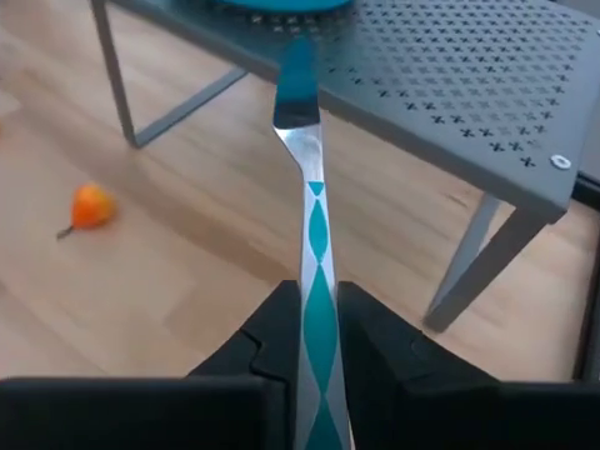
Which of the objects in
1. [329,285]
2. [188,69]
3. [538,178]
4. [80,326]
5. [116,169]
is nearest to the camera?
[329,285]

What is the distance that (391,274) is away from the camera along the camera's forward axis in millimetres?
338

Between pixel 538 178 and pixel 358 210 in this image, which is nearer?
pixel 538 178

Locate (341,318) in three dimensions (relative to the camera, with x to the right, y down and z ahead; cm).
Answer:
(0.9, 2.1, 9.2)

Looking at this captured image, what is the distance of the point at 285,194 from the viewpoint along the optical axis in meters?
0.375

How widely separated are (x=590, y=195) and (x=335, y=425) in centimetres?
44.1

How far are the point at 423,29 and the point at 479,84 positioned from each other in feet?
0.204

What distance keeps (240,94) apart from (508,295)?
33.4 centimetres

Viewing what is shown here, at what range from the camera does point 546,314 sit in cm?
33.3

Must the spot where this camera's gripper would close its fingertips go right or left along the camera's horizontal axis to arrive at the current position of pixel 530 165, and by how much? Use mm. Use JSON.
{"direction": "right", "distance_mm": 106}

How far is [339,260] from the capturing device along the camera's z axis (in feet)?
1.112

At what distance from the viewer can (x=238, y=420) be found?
0.034 m

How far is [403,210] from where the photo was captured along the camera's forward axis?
0.382 m

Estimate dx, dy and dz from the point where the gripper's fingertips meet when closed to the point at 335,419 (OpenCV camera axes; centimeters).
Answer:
(0.1, 2.1, -2.5)

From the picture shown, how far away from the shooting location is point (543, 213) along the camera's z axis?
194mm

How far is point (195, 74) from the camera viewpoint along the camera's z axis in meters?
0.464

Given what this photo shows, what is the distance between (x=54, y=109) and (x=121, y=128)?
0.243 ft

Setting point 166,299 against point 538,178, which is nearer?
point 538,178

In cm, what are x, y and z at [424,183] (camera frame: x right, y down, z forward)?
(12.3, -4.2, 40.9)

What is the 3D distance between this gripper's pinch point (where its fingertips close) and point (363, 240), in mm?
251

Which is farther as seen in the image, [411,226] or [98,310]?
[411,226]

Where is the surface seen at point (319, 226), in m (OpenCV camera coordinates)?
(0.006, 0.001, 0.120)

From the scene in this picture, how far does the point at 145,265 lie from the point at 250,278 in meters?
0.082

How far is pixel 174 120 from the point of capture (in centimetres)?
41.1

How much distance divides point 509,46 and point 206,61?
33.5 cm

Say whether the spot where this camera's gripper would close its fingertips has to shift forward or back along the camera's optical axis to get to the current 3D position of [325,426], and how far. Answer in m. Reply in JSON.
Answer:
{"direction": "back", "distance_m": 0.027}

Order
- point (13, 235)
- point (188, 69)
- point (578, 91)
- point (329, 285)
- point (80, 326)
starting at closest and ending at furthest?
point (329, 285)
point (578, 91)
point (80, 326)
point (13, 235)
point (188, 69)
